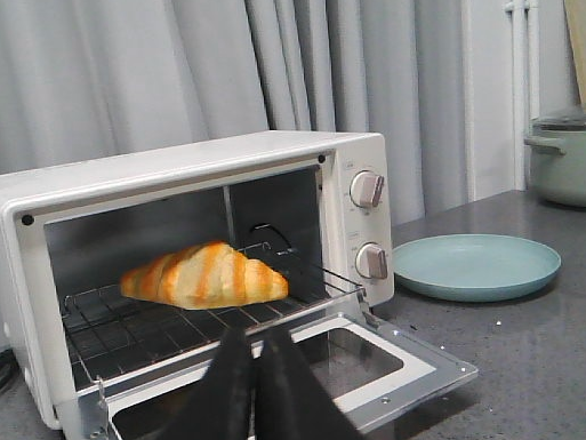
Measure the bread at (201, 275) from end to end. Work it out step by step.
Actual size ~ 14.5 cm
Endpoints: (120, 284), (271, 269)
Size in the image = sqrt((271 - 120)**2 + (284 - 269)**2) = 152 px
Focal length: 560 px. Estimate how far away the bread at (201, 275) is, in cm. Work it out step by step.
Depth = focal length * actual size / size in the image = 560 * 14.5 / 152 = 53.4 cm
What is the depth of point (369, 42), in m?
0.94
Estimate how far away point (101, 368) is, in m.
0.51
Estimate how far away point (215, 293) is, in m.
0.48
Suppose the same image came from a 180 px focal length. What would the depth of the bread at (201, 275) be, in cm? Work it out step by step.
Depth = focal length * actual size / size in the image = 180 * 14.5 / 152 = 17.2 cm
